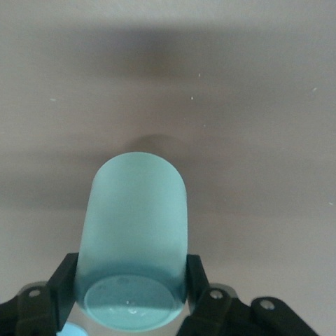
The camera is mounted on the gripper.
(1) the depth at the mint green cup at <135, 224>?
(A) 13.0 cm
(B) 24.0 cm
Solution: A
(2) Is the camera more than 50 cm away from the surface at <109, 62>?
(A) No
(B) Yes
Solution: A
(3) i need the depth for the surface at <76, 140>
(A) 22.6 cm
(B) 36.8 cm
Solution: A
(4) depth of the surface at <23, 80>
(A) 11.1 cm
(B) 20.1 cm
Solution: B
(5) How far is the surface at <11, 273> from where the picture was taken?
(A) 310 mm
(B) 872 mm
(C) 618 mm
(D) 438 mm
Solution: A
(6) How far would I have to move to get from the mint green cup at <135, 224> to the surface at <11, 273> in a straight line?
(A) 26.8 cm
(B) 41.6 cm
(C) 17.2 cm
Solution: A
